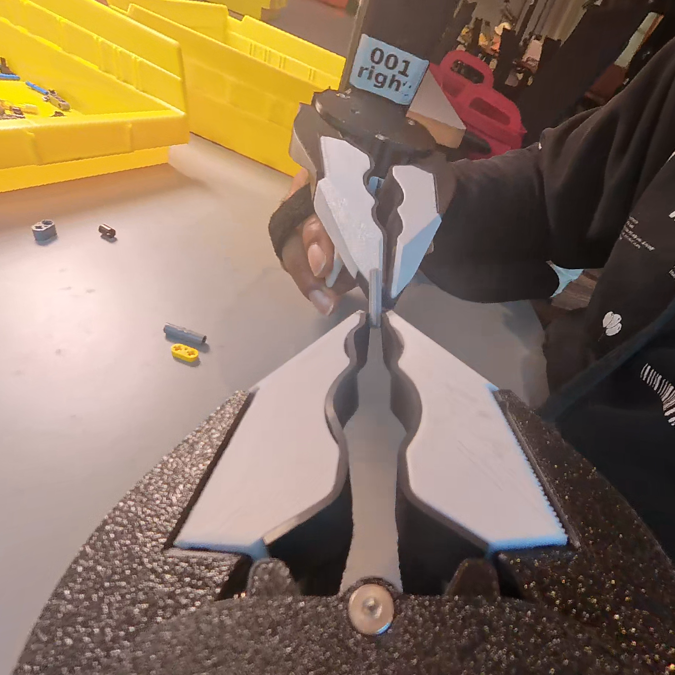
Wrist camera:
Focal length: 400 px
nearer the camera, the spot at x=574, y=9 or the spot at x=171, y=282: the spot at x=171, y=282
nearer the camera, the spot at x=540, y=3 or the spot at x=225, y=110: the spot at x=225, y=110
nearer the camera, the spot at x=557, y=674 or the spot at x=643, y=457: the spot at x=557, y=674
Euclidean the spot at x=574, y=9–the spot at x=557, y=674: 630.5 centimetres
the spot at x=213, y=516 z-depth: 6.9 centimetres
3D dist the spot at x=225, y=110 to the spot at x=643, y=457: 50.3 centimetres
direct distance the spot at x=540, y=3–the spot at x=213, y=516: 619.5 centimetres
